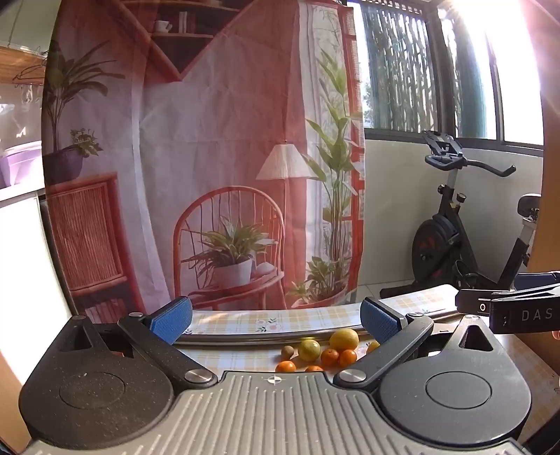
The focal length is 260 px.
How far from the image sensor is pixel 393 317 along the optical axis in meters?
0.106

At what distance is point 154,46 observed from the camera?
1.744 ft

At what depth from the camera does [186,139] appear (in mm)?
669

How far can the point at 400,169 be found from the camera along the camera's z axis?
1.516 m

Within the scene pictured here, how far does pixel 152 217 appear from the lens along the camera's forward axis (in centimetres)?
66.4

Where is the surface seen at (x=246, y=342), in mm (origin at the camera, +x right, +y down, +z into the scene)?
(-62, 233, 546)

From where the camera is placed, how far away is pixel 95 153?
52.3cm

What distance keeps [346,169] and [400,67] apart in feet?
3.735

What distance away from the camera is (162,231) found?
0.692 metres

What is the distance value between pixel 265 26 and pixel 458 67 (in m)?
1.559

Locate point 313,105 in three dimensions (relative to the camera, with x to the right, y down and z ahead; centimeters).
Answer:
(14.4, -49.9, 90.0)

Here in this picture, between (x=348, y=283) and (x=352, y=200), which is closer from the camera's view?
(x=352, y=200)

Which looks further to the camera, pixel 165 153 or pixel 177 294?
pixel 177 294

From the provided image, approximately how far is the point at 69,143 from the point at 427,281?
1758 mm

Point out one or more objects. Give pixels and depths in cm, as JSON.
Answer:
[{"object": "lemon", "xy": [344, 340], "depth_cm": 49.8}, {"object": "exercise bike", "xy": [455, 228], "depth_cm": 113.9}, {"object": "printed backdrop curtain", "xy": [210, 158], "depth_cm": 72.4}]

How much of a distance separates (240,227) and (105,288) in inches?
18.21

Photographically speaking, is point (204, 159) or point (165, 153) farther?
point (204, 159)

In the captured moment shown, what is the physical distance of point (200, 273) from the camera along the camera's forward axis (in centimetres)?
79.4
